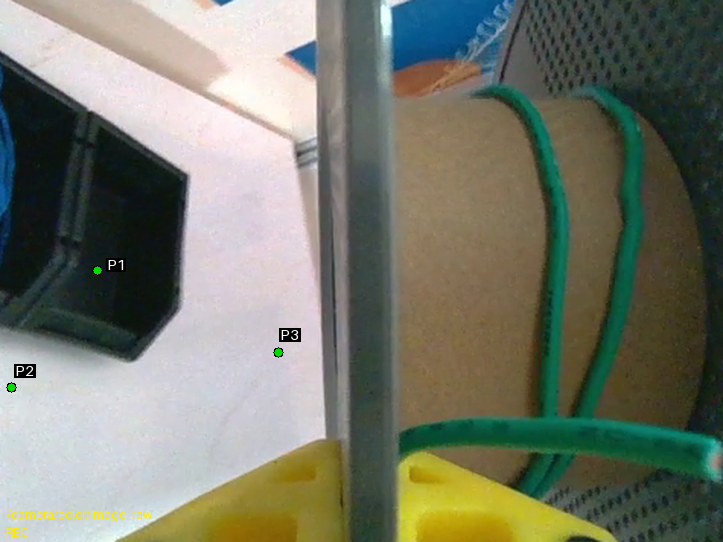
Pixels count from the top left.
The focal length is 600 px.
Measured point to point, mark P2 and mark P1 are 0.13 m apart.
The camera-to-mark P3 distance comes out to 0.80 m.
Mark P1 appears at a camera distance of 0.55 m.
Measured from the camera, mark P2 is 0.46 m away.
